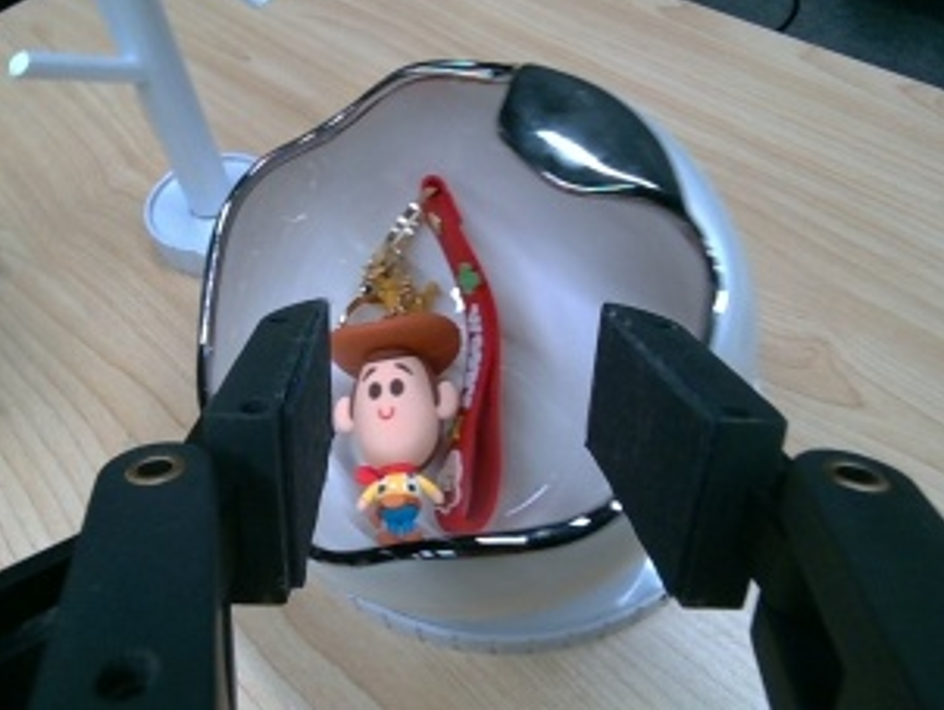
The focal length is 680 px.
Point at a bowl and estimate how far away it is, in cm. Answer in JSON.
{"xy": [595, 195], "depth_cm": 13.2}
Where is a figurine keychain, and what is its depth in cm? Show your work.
Position in the image: (392, 351)
Edge pixels: (409, 205), (422, 505)
Size in pixels = √((422 - 409)² + (505 - 205)²) = 300 px
Real size ≈ 8.8 cm
Depth = focal length × real size / size in pixels = 680 × 8.8 / 300 = 19.9 cm
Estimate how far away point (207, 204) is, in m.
0.28
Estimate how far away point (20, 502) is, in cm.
23.5
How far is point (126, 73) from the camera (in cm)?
22.3
